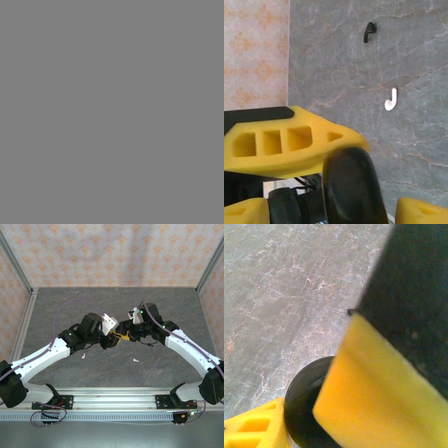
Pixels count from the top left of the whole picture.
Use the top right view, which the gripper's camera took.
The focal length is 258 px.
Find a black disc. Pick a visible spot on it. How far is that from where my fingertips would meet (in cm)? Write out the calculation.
Where the fingertips would meet: pixel (332, 209), depth ≈ 9.3 cm
Black disc: pixel (358, 207), depth ≈ 8.3 cm
Ahead = object depth - fingertip depth = 8.3 - 9.3 = -1.0 cm
Right of the fingertips ≈ 0.8 cm
Down from the fingertips ≈ -0.5 cm
Straight-line distance = sqrt(ahead^2 + right^2 + down^2) = sqrt((-1.0)^2 + 0.8^2 + (-0.5)^2) = 1.4 cm
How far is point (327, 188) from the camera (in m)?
0.089
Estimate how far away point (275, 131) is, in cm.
11.0
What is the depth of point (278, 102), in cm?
75.7
